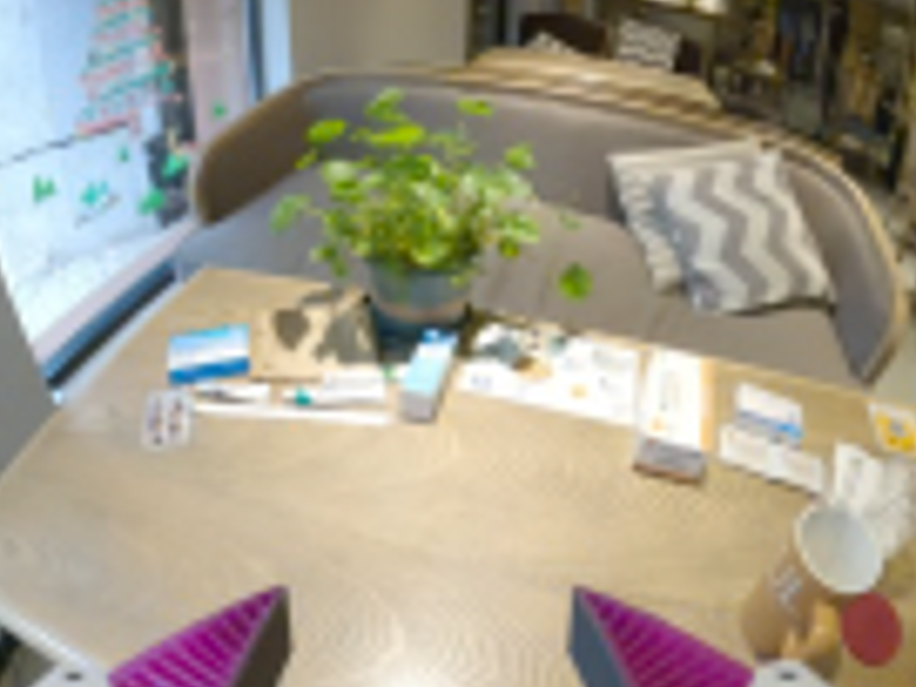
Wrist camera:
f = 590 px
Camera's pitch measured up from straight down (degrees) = 53
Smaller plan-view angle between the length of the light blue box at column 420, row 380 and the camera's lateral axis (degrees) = 80
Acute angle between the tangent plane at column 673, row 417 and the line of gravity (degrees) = 89
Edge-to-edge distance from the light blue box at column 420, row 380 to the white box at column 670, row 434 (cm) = 21.2
